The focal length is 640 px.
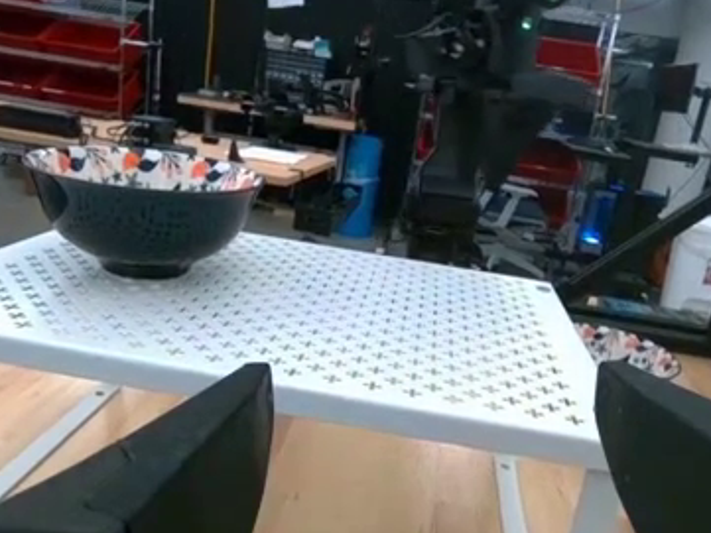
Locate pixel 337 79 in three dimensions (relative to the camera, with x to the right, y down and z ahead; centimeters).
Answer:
(-9.3, -101.3, 349.9)

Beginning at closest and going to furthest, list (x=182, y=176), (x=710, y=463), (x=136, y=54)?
1. (x=710, y=463)
2. (x=182, y=176)
3. (x=136, y=54)

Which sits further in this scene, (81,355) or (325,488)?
(325,488)

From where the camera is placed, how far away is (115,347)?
254 millimetres

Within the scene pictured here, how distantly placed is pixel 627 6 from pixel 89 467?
157.49 inches

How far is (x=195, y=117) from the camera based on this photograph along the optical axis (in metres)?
3.617

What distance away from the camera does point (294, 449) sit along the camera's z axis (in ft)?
1.441

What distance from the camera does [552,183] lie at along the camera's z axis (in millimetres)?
3411

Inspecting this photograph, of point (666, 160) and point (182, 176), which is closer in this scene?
point (182, 176)

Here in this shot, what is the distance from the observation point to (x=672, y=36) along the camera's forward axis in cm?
345.9

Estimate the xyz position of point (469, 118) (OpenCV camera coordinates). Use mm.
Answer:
(95, -122, 529)

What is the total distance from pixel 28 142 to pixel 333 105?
1.777 metres

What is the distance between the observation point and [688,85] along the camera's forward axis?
10.524ft

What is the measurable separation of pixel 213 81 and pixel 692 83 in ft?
8.353

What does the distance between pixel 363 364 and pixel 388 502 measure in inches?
6.75

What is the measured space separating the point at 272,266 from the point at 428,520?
182mm

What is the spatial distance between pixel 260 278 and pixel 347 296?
0.050m

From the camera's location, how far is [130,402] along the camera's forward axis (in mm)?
469

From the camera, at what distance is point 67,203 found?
0.304 meters

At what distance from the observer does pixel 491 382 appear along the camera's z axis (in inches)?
10.39

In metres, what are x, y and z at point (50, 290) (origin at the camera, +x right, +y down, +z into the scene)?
(-0.141, 0.011, 0.300)

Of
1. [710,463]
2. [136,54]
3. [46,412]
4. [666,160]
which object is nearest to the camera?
[710,463]
